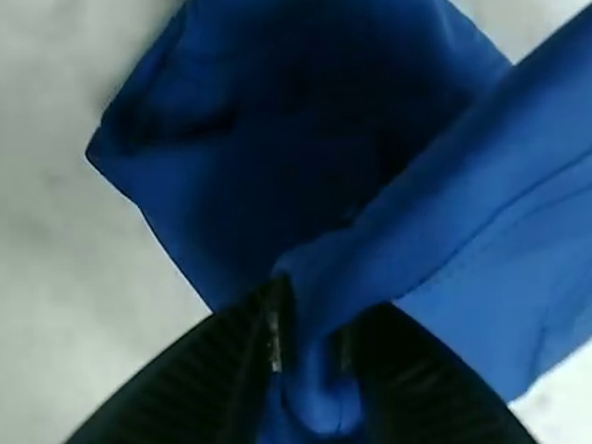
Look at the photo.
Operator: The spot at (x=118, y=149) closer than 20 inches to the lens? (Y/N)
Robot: Y
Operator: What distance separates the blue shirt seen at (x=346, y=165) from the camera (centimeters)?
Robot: I'd estimate 18.7 centimeters.
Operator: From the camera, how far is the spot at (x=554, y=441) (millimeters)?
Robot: Looks like 236 millimeters.
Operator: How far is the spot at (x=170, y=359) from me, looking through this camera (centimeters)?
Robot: The depth is 10.7 centimeters.
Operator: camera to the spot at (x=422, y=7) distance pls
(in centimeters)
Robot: The camera is 17.4 centimeters from the spot at (x=422, y=7).
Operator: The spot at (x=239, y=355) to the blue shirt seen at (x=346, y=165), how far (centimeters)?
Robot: Just about 9.2 centimeters.
